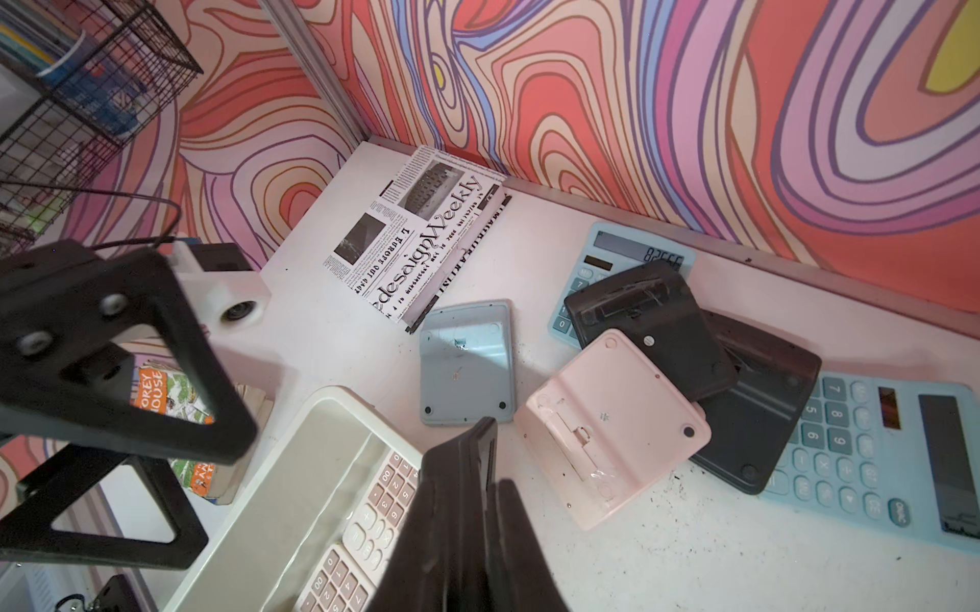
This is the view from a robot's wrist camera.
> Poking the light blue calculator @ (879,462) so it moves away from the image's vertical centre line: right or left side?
left
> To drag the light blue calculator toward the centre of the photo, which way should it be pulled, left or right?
left
